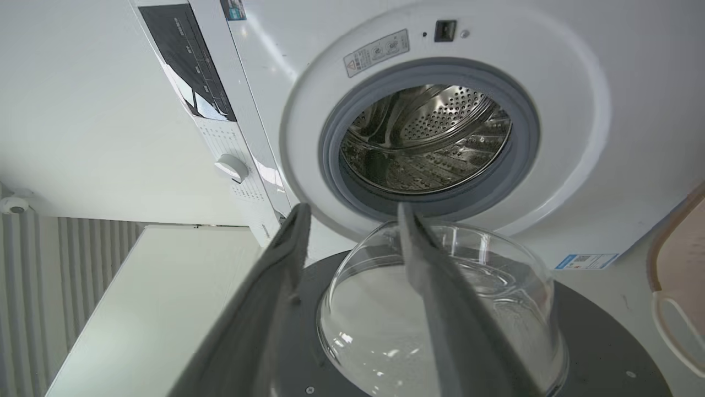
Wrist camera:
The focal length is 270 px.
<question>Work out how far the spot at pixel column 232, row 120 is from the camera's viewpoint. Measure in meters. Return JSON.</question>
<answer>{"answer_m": 0.399}</answer>
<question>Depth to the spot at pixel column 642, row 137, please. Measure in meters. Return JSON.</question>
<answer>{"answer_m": 0.349}</answer>
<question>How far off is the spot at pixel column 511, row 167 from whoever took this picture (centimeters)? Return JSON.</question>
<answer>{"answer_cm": 43.2}</answer>
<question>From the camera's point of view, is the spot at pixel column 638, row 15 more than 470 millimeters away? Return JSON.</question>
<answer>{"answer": false}</answer>
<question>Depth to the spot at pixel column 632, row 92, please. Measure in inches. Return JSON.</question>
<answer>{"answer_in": 12.1}</answer>
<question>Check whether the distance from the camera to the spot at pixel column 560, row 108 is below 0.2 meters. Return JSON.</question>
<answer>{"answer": false}</answer>
